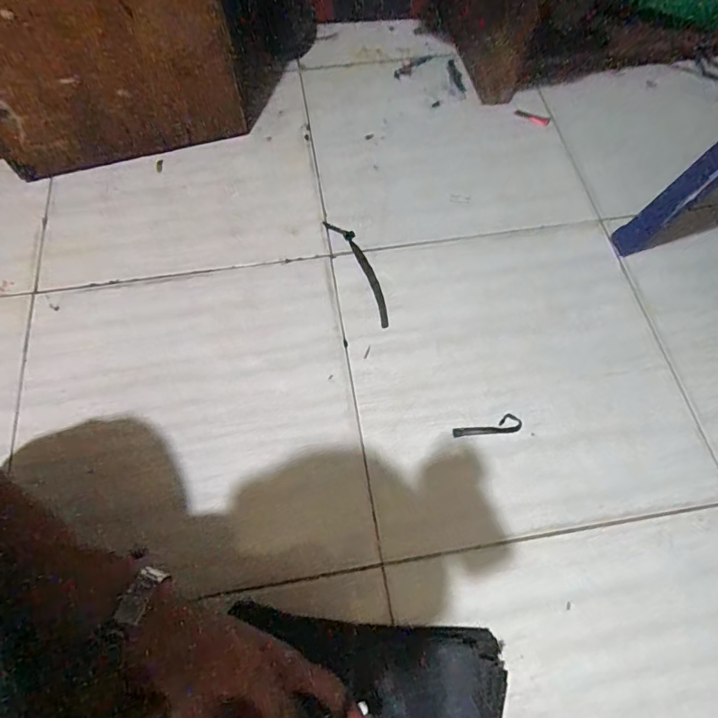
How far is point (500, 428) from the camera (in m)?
0.530
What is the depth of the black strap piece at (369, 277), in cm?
62.2
